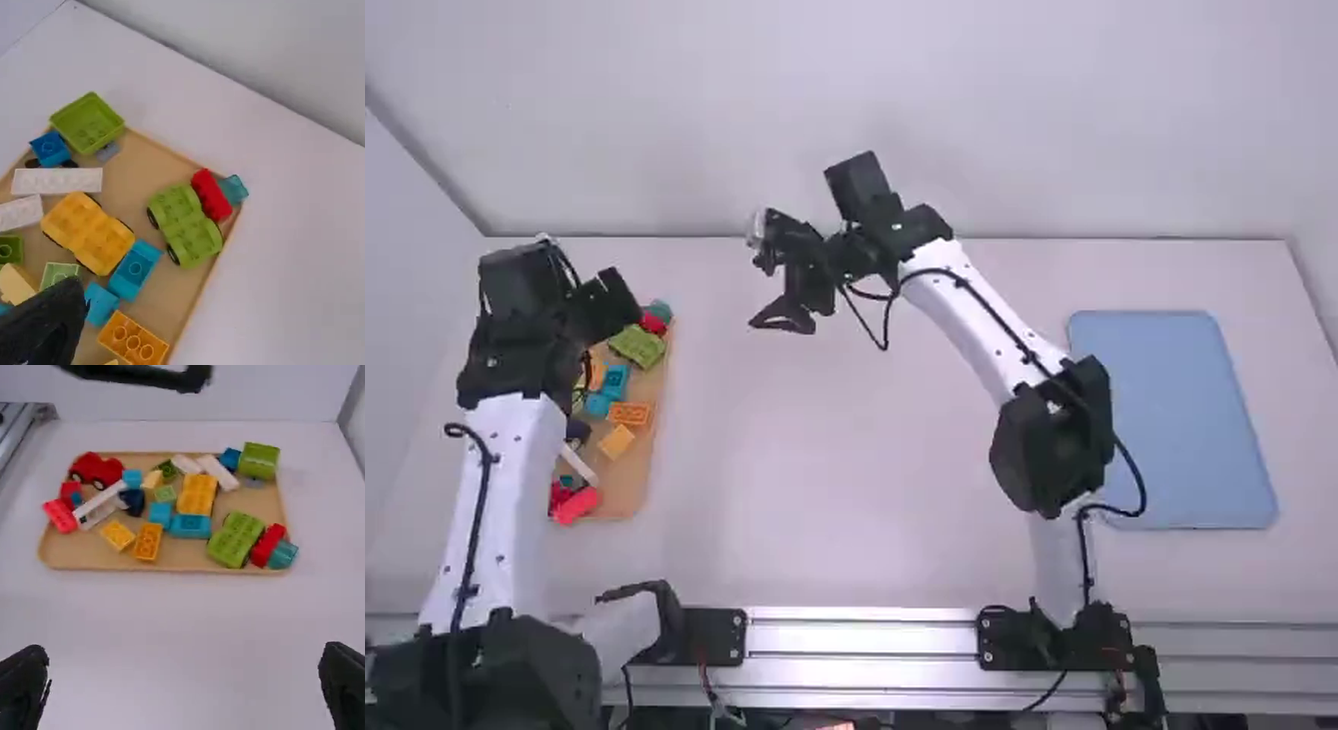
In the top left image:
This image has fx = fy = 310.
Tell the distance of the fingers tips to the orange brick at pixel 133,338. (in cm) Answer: Approx. 25.9 cm.
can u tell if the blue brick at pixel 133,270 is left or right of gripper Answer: Left.
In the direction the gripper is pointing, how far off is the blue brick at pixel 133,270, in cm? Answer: Approx. 18.1 cm.
